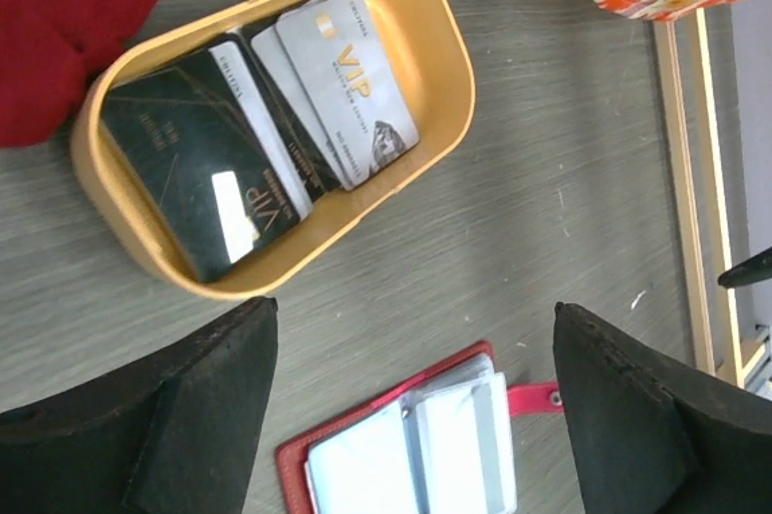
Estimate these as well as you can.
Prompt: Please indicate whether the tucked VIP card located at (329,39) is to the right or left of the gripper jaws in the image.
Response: left

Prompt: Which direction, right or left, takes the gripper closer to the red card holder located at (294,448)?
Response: left

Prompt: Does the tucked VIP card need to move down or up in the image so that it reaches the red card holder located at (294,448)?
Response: down

